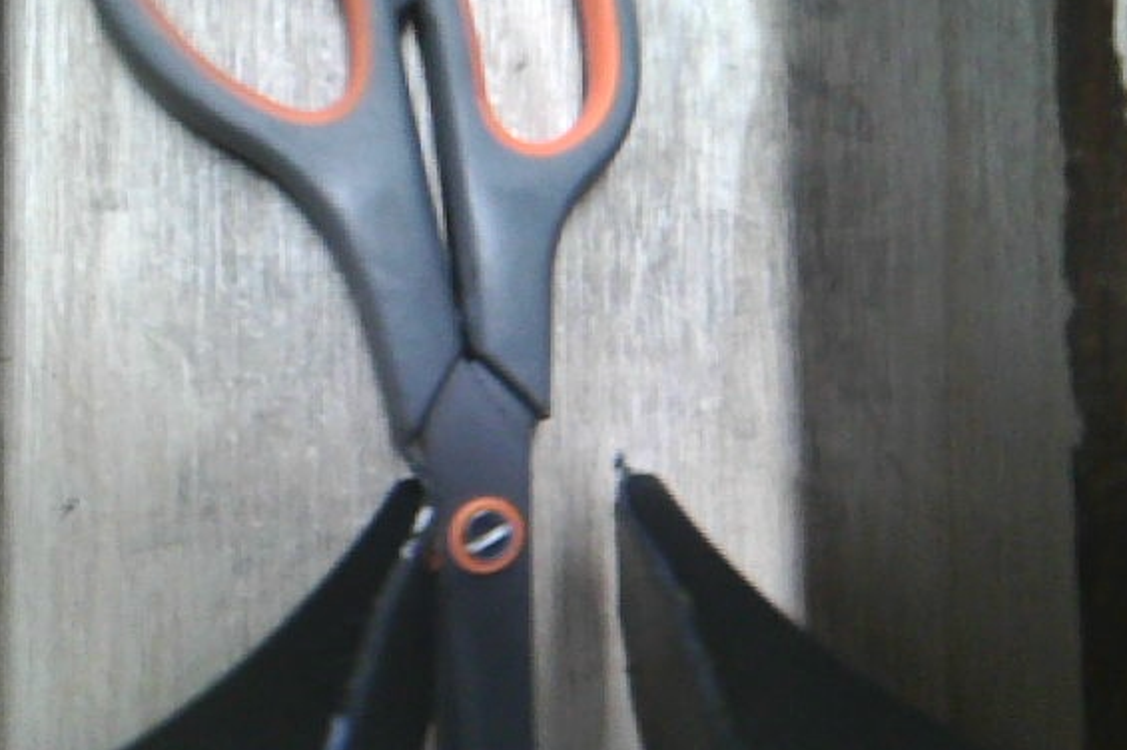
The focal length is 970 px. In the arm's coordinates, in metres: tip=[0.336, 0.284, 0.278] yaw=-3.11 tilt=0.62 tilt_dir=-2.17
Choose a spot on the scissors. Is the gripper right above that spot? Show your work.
Scissors: at (463, 326)
Where the gripper would land: (489, 530)
Gap right in the picture ≈ -0.001 m
Gap up in the picture ≈ 0.029 m
Picture right, in the arm's axes = (cos(yaw), sin(yaw)) = (cos(-3.11), sin(-3.11)) = (-1.000, -0.032)
Picture up, in the arm's axes = (-sin(yaw), cos(yaw)) = (0.032, -1.000)
Move = gap right × picture right + gap up × picture up = -0.001 × (-1.000, -0.032) + 0.029 × (0.032, -1.000) = (0.002, -0.029) m
New position = tip + move = (0.336, 0.284) + (0.002, -0.029) = (0.338, 0.255) m
Length of the move = √(0.002² + (-0.029)²) = 0.029 m
Lined up (within 0.02 m)? 0.029 ≥ 0.02, so no
